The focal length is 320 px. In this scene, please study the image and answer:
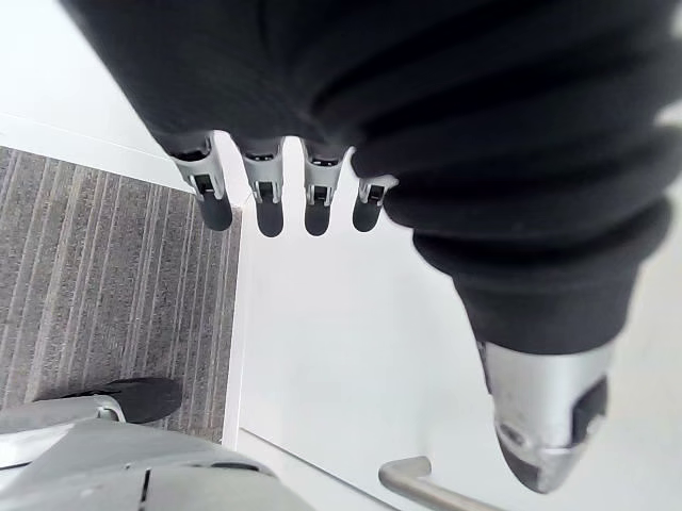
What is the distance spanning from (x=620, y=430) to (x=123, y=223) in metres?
0.652

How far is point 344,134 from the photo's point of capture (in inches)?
2.39

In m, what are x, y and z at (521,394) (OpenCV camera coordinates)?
(0.036, 0.027, 0.068)

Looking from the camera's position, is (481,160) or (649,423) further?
(649,423)

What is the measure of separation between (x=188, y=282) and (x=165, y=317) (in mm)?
69

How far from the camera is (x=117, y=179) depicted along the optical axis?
0.547 metres

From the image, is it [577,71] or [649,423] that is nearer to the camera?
[577,71]

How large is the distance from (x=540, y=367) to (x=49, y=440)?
0.346 meters

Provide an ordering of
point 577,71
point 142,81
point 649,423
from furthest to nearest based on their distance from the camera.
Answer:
point 649,423, point 142,81, point 577,71

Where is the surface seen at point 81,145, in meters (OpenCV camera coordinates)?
(-0.415, -0.186, 0.497)

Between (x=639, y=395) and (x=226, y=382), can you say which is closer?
(x=639, y=395)

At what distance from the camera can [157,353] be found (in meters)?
0.536

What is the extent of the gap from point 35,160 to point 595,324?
71.0 cm

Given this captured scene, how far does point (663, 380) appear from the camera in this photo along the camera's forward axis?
97 millimetres

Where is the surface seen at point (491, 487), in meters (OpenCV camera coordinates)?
(0.065, 0.102, 0.148)

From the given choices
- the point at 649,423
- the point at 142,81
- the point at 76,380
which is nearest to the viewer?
the point at 142,81

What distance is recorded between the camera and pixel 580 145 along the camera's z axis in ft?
0.137

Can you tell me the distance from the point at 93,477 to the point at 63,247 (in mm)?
539

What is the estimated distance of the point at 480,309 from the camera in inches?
2.55

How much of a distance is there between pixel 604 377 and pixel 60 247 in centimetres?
65.6

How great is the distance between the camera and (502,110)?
43 mm

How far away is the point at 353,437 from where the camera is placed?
26.5 centimetres

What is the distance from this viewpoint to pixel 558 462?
0.071 m
